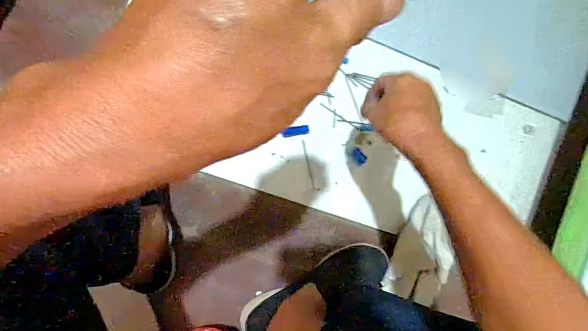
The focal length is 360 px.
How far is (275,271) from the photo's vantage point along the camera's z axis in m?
0.608

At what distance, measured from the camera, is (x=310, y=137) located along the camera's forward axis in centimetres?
61.6

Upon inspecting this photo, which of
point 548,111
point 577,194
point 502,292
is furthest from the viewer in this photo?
point 548,111

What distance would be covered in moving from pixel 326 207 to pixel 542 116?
0.439 metres

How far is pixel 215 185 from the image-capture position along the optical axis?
1.953ft

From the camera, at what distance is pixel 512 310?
0.257 meters

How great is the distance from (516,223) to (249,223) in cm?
41.6

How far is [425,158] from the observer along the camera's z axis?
340 millimetres

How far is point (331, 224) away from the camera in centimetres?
62.8

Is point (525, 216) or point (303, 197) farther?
point (525, 216)

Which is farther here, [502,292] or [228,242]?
[228,242]

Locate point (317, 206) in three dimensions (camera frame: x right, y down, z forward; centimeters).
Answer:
(4.2, 7.3, 62.6)

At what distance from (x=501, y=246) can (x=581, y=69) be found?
0.601 m

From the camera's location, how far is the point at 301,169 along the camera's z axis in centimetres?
62.1

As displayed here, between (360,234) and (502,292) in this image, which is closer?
(502,292)

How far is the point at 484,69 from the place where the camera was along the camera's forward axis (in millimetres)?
663

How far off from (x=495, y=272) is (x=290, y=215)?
383 millimetres

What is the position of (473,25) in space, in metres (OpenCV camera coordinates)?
(0.324, -0.250, 0.654)

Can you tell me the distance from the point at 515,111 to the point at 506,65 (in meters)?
0.085

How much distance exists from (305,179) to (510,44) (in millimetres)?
437

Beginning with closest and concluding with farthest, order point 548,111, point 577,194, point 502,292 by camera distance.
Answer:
point 502,292 < point 577,194 < point 548,111

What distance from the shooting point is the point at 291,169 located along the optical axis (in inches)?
24.35

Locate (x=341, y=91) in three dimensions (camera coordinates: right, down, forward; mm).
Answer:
(82, -126, 619)
